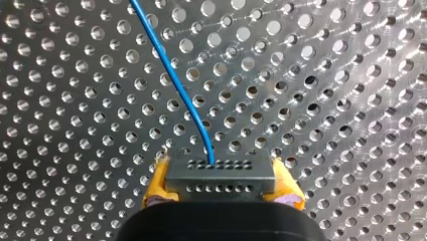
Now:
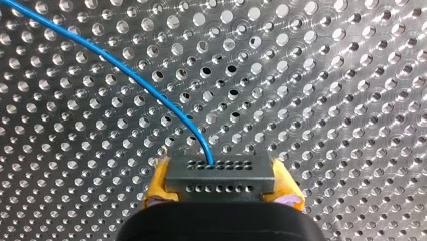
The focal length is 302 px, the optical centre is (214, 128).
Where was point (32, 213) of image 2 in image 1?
out of view
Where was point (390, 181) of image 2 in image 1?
out of view
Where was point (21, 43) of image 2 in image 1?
[211, 77]
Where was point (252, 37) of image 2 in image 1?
out of view
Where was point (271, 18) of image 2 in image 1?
out of view
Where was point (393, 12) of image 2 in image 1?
out of view
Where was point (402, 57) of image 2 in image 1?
out of view
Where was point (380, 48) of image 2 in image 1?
out of view
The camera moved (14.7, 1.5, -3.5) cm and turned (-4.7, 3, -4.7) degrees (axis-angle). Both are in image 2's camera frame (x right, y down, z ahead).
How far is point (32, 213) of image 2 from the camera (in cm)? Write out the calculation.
Same point in image 1: out of view, so can't triangulate
Depth by eye ≈ 32.9 cm
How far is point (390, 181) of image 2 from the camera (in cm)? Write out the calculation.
Same point in image 1: out of view, so can't triangulate
Depth by eye ≈ 26.9 cm
